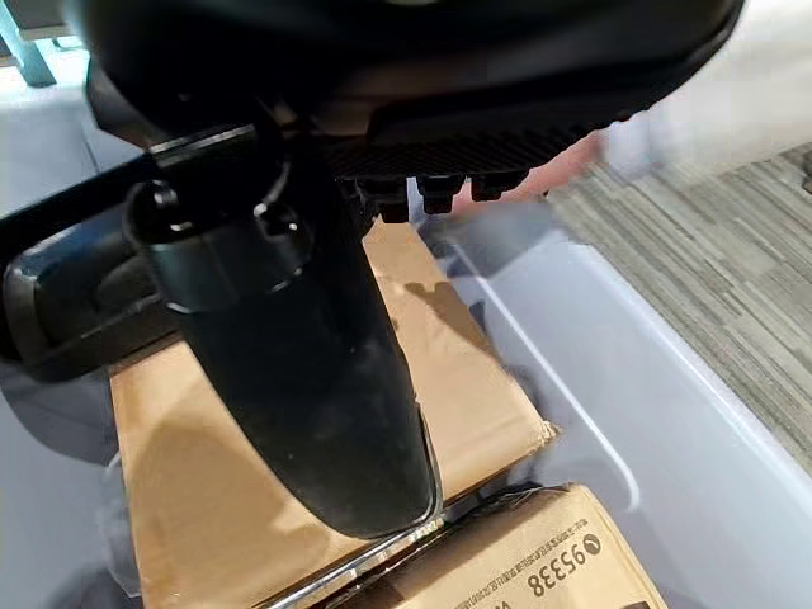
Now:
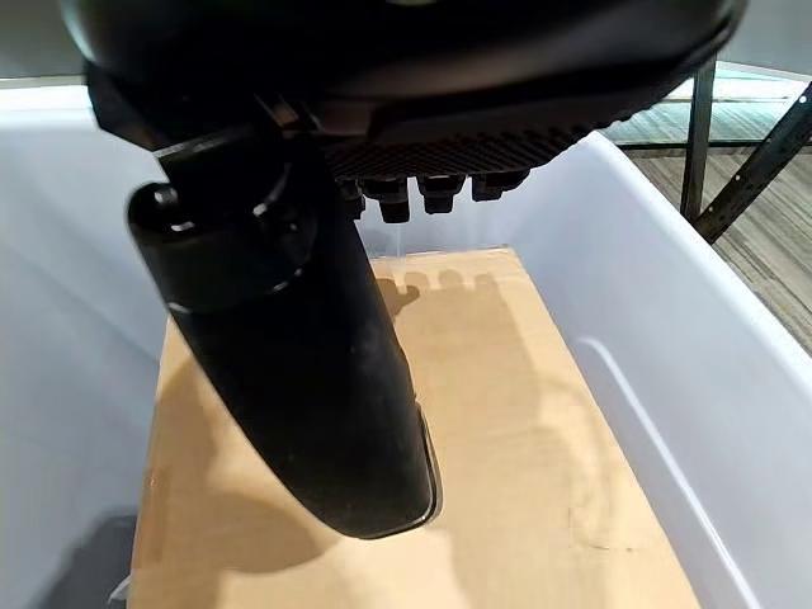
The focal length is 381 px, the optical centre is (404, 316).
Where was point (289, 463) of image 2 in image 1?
on the gripper
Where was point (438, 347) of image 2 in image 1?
hidden
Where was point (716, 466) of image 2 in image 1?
[504, 288]
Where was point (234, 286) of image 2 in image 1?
on the gripper
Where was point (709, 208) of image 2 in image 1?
hidden
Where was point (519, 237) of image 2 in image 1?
hidden
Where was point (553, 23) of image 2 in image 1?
on the gripper
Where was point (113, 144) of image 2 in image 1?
[20, 129]
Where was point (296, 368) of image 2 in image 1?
on the gripper
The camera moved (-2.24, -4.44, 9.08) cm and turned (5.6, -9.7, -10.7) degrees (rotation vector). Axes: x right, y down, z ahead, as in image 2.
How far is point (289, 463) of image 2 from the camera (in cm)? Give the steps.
Same point in image 1: it moves with the camera, so can't triangulate
Estimated depth ≈ 7.4 cm
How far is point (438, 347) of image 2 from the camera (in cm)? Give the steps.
Same point in image 1: hidden, so can't triangulate
Estimated depth ≈ 24.7 cm
